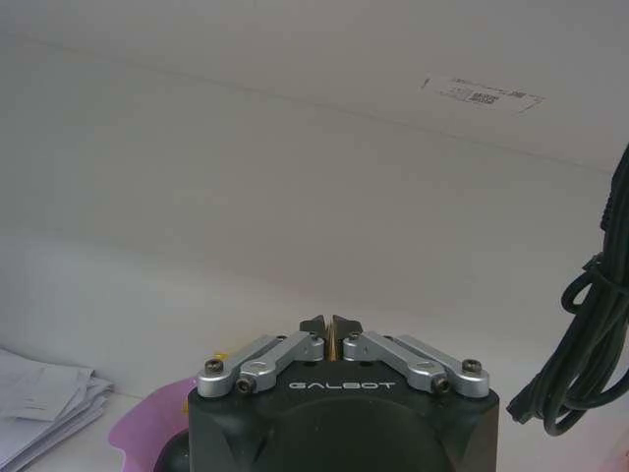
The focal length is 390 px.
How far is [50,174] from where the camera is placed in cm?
39.9

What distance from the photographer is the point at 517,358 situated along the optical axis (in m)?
0.401

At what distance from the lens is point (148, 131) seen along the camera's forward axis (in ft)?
1.296

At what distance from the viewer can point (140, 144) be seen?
39.6 cm

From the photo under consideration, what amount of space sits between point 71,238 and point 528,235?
1.575ft

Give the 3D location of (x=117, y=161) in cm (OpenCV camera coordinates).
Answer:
(-20.0, -8.0, 39.8)

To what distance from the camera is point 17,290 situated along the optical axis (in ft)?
1.361

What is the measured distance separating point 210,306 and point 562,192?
0.387 metres

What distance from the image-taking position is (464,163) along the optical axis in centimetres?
39.2

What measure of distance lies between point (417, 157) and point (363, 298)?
0.156 metres

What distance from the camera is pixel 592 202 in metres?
0.395

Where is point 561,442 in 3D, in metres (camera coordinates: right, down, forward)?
(0.261, 0.213, 0.394)

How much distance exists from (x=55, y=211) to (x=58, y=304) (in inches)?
3.97

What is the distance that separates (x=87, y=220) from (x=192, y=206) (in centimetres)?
11.3

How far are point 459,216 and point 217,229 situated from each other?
0.827ft

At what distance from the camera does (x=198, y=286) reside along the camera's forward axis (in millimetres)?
412

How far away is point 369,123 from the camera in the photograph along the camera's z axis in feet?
1.284

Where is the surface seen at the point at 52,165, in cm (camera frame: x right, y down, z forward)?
(-26.9, -7.6, 39.9)
